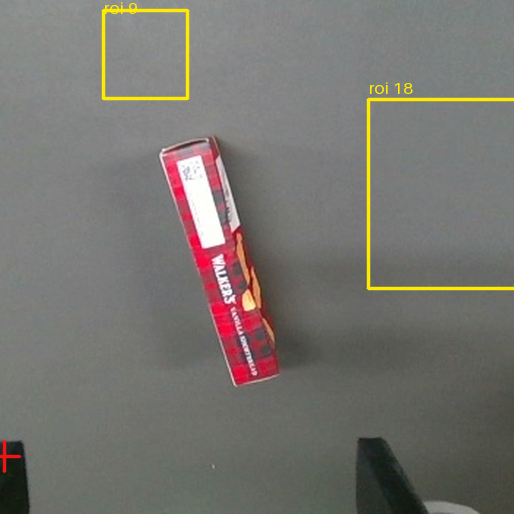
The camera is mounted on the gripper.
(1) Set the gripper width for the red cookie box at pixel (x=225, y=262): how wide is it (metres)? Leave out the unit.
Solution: 0.042
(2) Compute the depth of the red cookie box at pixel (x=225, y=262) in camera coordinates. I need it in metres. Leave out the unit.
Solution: 0.462
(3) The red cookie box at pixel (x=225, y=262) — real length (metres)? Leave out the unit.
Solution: 0.210
